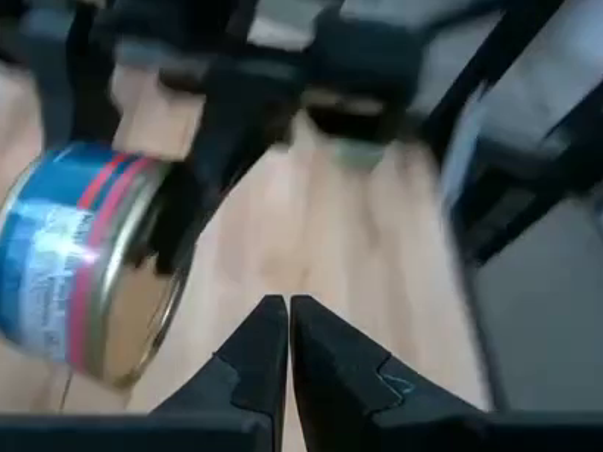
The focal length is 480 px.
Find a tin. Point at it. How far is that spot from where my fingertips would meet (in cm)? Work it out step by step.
Where the fingertips would meet: pixel (289, 314), depth ≈ 11.0 cm
Tin: pixel (83, 305), depth ≈ 14.1 cm
Ahead = object depth - fingertip depth = 14.1 - 11.0 = 3.1 cm
Right of the fingertips ≈ -5.8 cm
Down from the fingertips ≈ 0.3 cm
Distance = √(ahead² + right² + down²) = √(3.1² + (-5.8)² + 0.3²) = 6.6 cm
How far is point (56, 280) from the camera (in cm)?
14.2
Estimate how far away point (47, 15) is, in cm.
16.5
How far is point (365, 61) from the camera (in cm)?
14.8
